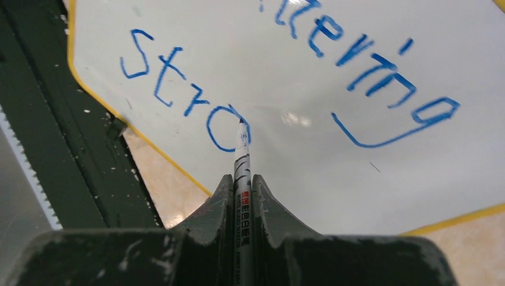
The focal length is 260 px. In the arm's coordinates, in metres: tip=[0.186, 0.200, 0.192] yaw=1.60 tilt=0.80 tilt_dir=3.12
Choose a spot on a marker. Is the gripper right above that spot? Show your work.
Marker: pixel (244, 246)
Spot straight below the gripper: (241, 150)
Offset right in the picture ~ -0.002 m
Offset up in the picture ~ -0.013 m
Picture right, in the arm's axes = (cos(yaw), sin(yaw)) = (cos(1.60), sin(1.60)) = (-0.029, 1.000)
Picture up, in the arm's axes = (-sin(yaw), cos(yaw)) = (-1.000, -0.029)
Move = offset right * picture right + offset up * picture up = -0.002 * (-0.029, 1.000) + (-0.013) * (-1.000, -0.029) = (0.013, -0.002) m
New position = tip + move = (0.186, 0.200) + (0.013, -0.002) = (0.199, 0.198) m
Length of the move = sqrt(0.013**2 + (-0.002)**2) = 0.013 m
Lined up (within 0.02 m)? 0.013 < 0.02, so yes
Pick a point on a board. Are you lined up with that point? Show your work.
Board: pixel (362, 84)
Spot straight below the gripper: (241, 150)
Offset right in the picture ~ 0.074 m
Offset up in the picture ~ 0.058 m
Picture right, in the arm's axes = (cos(yaw), sin(yaw)) = (cos(1.60), sin(1.60)) = (-0.029, 1.000)
Picture up, in the arm's axes = (-sin(yaw), cos(yaw)) = (-1.000, -0.029)
Move = offset right * picture right + offset up * picture up = 0.074 * (-0.029, 1.000) + 0.058 * (-1.000, -0.029) = (-0.060, 0.072) m
New position = tip + move = (0.186, 0.200) + (-0.060, 0.072) = (0.126, 0.272) m
Length of the move = sqrt((-0.060)**2 + 0.072**2) = 0.094 m
Lined up (within 0.02 m)? 0.094 >= 0.02, so no
